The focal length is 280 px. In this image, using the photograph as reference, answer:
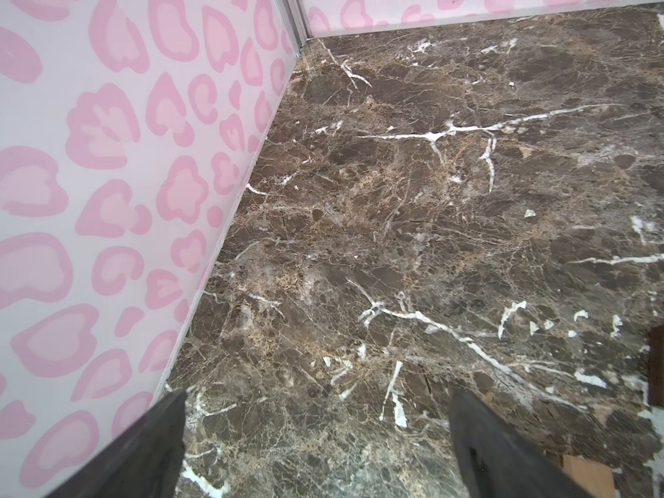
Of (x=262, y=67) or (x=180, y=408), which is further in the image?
(x=262, y=67)

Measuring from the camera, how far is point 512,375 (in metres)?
0.262

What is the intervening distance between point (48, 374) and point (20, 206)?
16.3 centimetres

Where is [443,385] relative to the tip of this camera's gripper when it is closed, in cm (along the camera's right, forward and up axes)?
(11.1, 17.7, -7.2)

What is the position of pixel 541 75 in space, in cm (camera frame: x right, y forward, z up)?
(26.2, 36.2, 20.3)

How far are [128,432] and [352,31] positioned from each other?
59.1 centimetres

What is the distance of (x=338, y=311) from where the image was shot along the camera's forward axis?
0.323 meters

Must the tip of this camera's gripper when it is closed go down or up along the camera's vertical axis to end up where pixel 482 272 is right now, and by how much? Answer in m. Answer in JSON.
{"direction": "up", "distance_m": 0.028}

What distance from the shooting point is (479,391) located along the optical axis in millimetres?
264

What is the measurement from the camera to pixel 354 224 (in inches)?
14.09

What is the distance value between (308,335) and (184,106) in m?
0.324

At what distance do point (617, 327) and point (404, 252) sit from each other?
7.46 inches

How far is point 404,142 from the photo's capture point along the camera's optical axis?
15.02 inches

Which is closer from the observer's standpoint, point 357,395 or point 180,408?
point 180,408

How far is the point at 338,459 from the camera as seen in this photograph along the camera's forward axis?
0.273m

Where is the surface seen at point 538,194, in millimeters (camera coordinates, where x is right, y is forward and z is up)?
(222, 313, 56)

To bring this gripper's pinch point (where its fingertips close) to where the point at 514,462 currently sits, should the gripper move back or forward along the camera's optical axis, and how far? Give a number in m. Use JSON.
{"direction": "back", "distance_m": 0.023}

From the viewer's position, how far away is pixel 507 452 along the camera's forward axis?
7.5 cm

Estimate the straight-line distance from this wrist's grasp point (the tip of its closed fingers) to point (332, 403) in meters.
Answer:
0.221

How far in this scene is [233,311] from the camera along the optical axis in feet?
1.178

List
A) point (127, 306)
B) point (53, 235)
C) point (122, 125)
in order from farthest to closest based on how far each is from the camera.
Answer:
point (127, 306) → point (122, 125) → point (53, 235)

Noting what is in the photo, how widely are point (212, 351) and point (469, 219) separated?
1.124 feet

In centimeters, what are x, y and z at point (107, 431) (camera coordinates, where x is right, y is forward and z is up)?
(-28.6, 33.9, -21.7)

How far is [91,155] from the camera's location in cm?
27.5

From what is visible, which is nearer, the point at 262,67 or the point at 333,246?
the point at 333,246

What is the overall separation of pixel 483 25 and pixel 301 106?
28.7 cm

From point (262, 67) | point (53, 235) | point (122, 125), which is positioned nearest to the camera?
point (53, 235)
